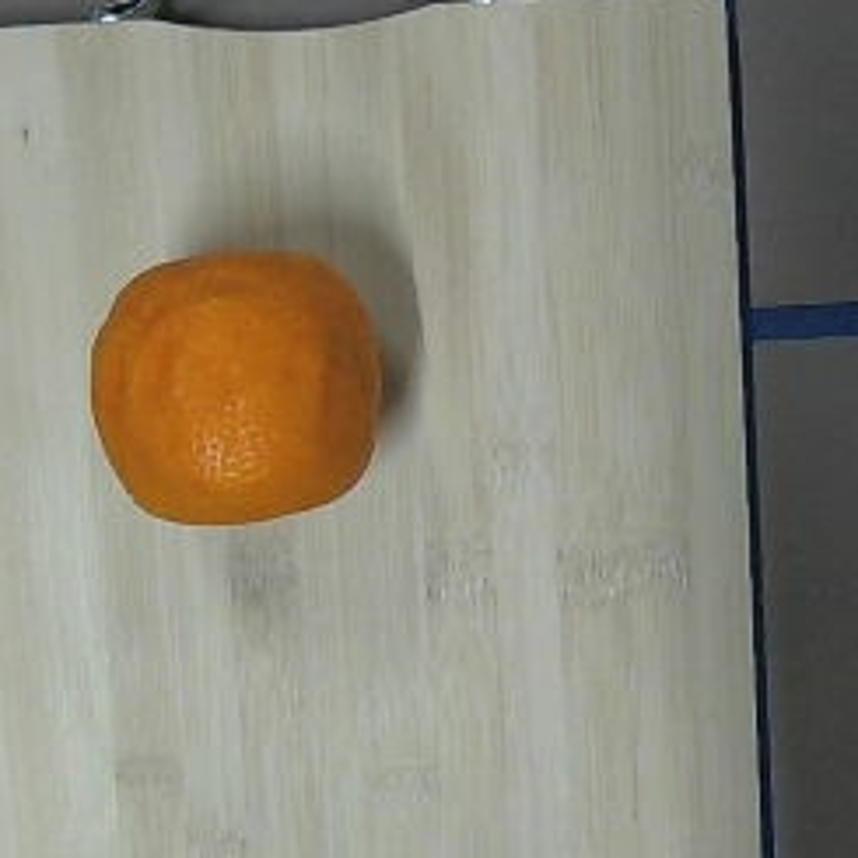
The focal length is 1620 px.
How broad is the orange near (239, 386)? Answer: 7.2 cm.
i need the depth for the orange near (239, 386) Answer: 39.3 cm.
